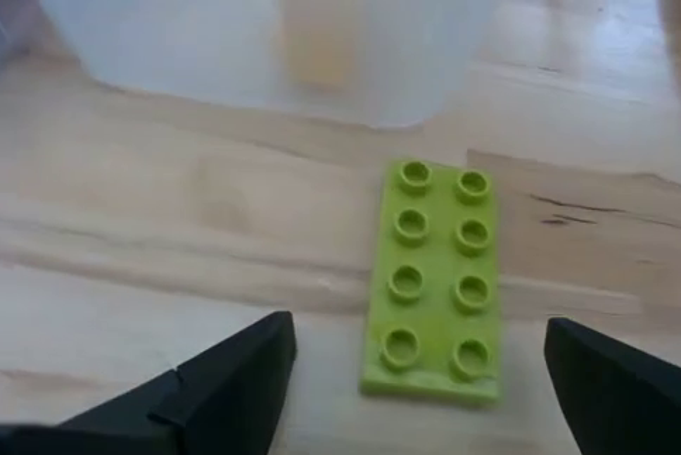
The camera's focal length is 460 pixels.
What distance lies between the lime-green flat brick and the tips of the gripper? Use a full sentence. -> The Euclidean distance from the gripper fingertips to the lime-green flat brick is 1.4cm.
